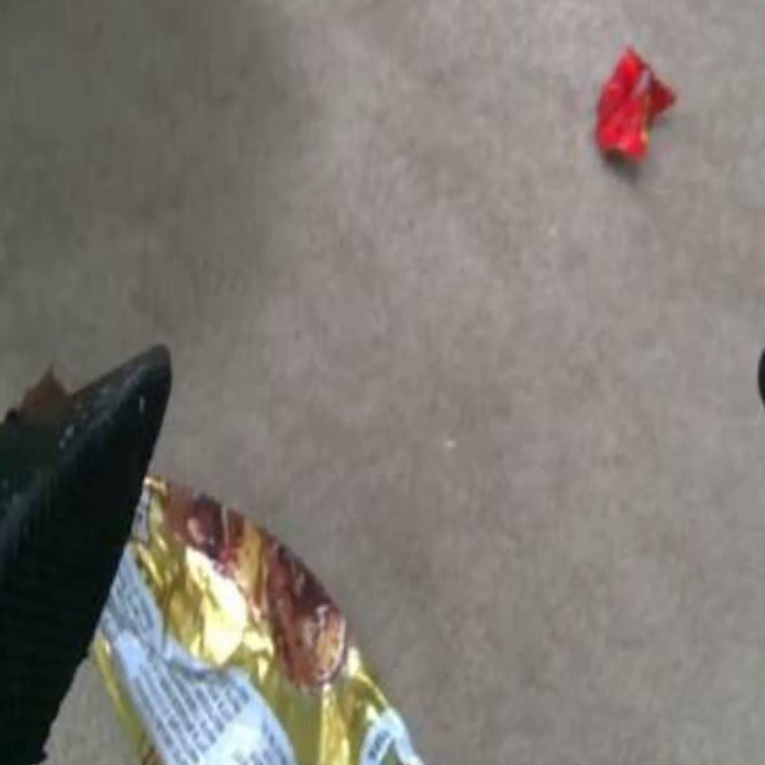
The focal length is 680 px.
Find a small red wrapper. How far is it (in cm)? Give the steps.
Location: (635, 97)
Opposite edges: (606, 154), (652, 70)
Size in pixels = √((652 - 606)² + (154 - 70)²) = 96 px
Physical size ≈ 5.7 cm
Distance from the camera = focal length · physical size / size in pixels = 680 · 5.7 / 96 = 40.4 cm
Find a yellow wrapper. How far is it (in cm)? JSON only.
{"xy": [247, 696], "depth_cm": 24.3}
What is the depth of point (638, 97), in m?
0.409
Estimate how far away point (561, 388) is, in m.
0.331
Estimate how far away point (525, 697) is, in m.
0.269
